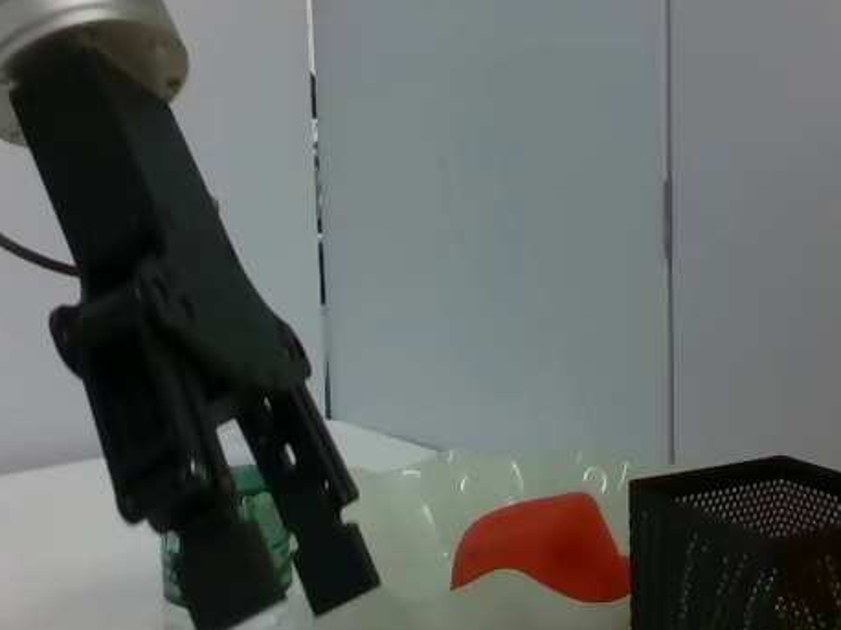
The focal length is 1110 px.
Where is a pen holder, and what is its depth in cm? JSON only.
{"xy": [775, 601], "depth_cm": 33.0}
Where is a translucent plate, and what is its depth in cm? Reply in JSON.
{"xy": [454, 612], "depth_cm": 44.9}
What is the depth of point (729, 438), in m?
0.650
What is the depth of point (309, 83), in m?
0.976
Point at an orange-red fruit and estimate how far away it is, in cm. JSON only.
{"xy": [538, 551], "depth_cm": 49.2}
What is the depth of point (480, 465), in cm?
64.5
